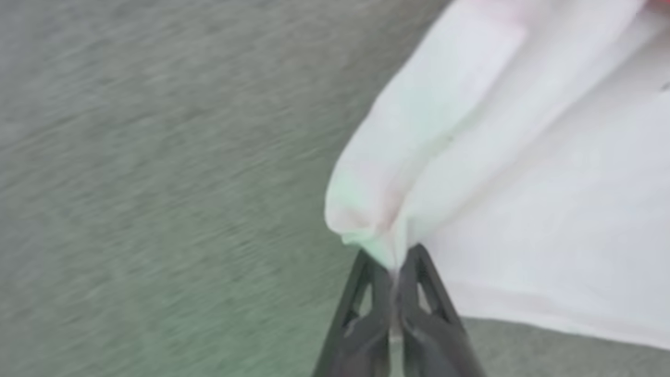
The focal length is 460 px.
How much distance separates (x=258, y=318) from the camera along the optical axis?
0.414 feet

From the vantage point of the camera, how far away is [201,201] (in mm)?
125

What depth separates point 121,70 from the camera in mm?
125

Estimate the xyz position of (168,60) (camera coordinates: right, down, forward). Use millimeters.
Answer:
(-43, -33, 124)

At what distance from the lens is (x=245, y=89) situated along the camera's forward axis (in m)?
0.124

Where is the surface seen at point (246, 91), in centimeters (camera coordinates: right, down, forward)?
(-2.3, -2.5, 12.4)

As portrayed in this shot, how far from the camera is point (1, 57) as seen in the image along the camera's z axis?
0.126 m

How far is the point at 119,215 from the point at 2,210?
3.0 centimetres

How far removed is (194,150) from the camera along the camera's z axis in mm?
125

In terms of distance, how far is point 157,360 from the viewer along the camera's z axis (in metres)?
0.127

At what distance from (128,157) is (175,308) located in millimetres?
41

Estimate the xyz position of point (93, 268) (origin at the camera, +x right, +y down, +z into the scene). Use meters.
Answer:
(-0.062, 0.021, 0.127)

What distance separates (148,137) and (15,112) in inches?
1.35

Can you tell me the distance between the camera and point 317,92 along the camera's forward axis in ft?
0.403

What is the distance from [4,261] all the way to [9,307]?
1.2 cm

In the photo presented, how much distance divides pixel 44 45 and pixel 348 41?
7.8 cm

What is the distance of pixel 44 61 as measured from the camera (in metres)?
0.126
